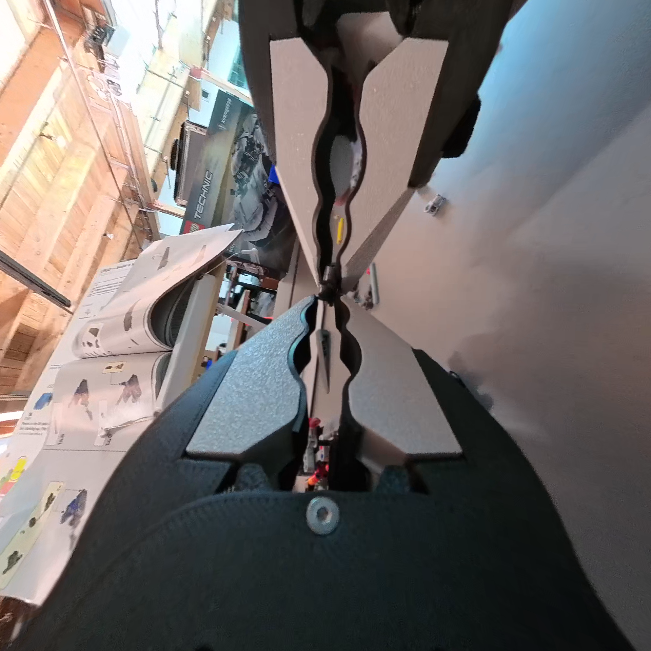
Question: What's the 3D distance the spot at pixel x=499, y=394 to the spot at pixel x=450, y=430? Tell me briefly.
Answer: Somewhere around 0.099 m.

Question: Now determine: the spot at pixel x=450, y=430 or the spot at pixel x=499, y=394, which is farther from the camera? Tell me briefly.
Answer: That would be the spot at pixel x=499, y=394.

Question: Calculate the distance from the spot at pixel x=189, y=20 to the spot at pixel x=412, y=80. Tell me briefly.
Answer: Roughly 7.779 m in a straight line.

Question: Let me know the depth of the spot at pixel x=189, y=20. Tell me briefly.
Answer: 4.990 m.

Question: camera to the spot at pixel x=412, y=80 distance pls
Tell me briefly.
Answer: That's 0.090 m.

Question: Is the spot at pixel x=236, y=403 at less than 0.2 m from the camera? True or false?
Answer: True

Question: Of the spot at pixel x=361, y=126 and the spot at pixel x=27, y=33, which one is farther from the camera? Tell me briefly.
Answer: The spot at pixel x=27, y=33, it's more distant.

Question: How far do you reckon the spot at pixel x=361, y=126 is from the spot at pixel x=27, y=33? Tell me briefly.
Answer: It comes to 5.381 m.

